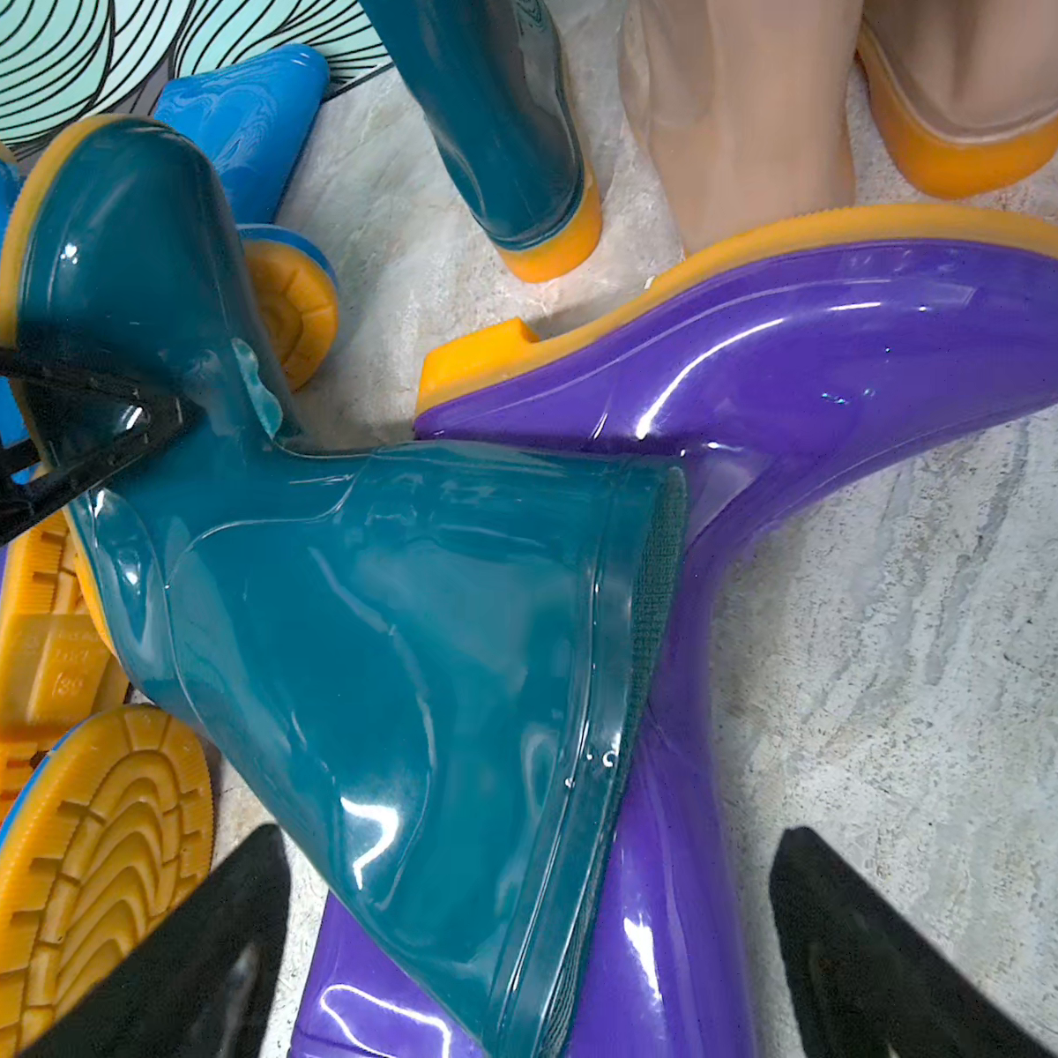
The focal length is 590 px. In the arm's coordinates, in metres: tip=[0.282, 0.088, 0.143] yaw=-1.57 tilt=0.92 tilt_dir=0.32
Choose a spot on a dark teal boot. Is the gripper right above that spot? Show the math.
Dark teal boot: at (398, 614)
Going straight down, the gripper lands at: (645, 830)
Error right in the picture ≈ -0.070 m
Error up in the picture ≈ 0.058 m
Picture right, in the arm's axes = (cos(yaw), sin(yaw)) = (cos(-1.57), sin(-1.57)) = (0.001, -1.000)
Picture up, in the arm's axes = (-sin(yaw), cos(yaw)) = (1.000, 0.001)
Move = error right * picture right + error up * picture up = -0.070 * (0.001, -1.000) + 0.058 * (1.000, 0.001) = (0.058, 0.070) m
Goal = tip + move = (0.282, 0.088) + (0.058, 0.070) = (0.340, 0.158) m
Distance to move = sqrt(0.058^2 + 0.070^2) = 0.091 m
Lined up (within 0.02 m)? 0.091 >= 0.02, so no
